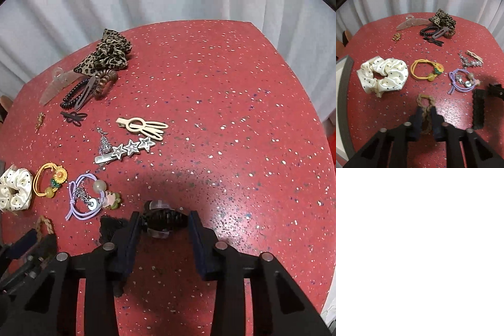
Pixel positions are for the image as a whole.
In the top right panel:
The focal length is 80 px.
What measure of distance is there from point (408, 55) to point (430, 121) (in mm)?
142

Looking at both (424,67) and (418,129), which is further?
(424,67)

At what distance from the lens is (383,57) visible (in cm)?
17.6

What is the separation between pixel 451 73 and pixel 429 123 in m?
0.103

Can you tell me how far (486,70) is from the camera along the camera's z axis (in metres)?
0.154

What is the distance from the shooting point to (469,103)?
0.128 meters

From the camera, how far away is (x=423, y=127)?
0.118 metres

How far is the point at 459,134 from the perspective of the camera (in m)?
0.060

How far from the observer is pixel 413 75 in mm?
140

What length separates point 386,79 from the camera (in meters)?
0.131

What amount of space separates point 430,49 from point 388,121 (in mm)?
176

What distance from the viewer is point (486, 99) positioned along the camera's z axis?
0.128 meters

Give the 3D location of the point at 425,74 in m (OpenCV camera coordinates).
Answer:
(0.011, -0.018, 0.153)

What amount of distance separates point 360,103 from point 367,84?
0.237 ft

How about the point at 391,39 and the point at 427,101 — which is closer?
the point at 427,101

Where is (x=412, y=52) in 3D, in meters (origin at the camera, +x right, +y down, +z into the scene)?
(-0.018, -0.074, 0.176)

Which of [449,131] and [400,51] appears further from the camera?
[400,51]
